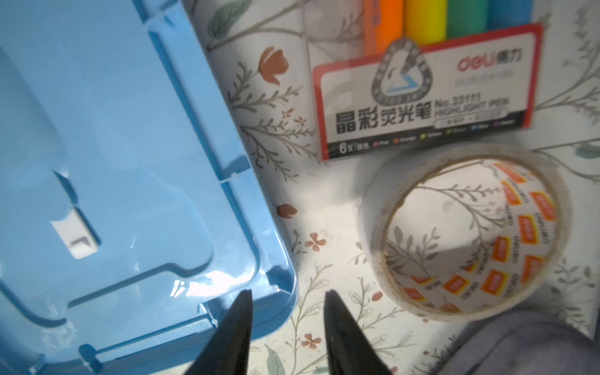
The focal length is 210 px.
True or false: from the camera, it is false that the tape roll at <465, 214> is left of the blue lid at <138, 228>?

True.

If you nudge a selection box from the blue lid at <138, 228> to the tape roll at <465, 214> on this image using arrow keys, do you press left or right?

Right.

